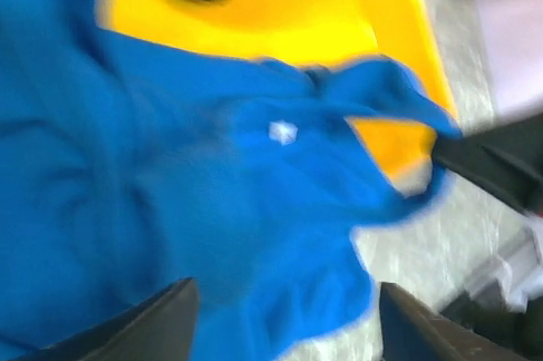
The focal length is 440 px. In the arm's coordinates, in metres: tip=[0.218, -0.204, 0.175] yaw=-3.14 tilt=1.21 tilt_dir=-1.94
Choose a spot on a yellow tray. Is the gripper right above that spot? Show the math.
Yellow tray: at (327, 17)
Spot straight below the gripper: (112, 299)
Error right in the picture ≈ 0.176 m
Error up in the picture ≈ 0.280 m
Picture right, in the arm's axes = (cos(yaw), sin(yaw)) = (cos(-3.14), sin(-3.14)) = (-1.000, -0.002)
Picture up, in the arm's axes = (-sin(yaw), cos(yaw)) = (0.002, -1.000)
Move = error right × picture right + error up × picture up = 0.176 × (-1.000, -0.002) + 0.280 × (0.002, -1.000) = (-0.175, -0.280) m
Target = tip + move = (0.218, -0.204) + (-0.175, -0.280) = (0.043, -0.484) m
Length of the move = √((-0.175)² + (-0.280)²) = 0.330 m
Lined up (within 0.02 m)? 0.330 ≥ 0.02, so no
